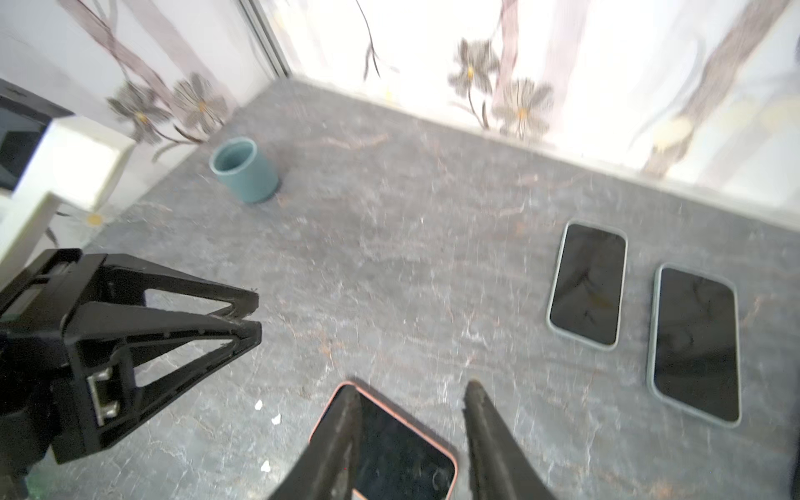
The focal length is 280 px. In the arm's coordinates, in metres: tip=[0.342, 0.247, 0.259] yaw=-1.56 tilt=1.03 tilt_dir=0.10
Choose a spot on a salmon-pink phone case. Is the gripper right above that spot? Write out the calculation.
Salmon-pink phone case: pixel (431, 441)
Going straight down, the gripper lands at: (441, 420)
Gap right in the picture ≈ -0.011 m
Gap up in the picture ≈ -0.019 m
Picture right, in the arm's axes = (cos(yaw), sin(yaw)) = (cos(-1.56), sin(-1.56)) = (0.011, -1.000)
Picture up, in the arm's axes = (-sin(yaw), cos(yaw)) = (1.000, 0.011)
Move = gap right × picture right + gap up × picture up = -0.011 × (0.011, -1.000) + (-0.019) × (1.000, 0.011) = (-0.019, 0.011) m
Goal = tip + move = (0.342, 0.247) + (-0.019, 0.011) = (0.323, 0.258) m
Length of the move = √((-0.019)² + 0.011²) = 0.022 m
Lined up (within 0.02 m)? 0.022 ≥ 0.02, so no
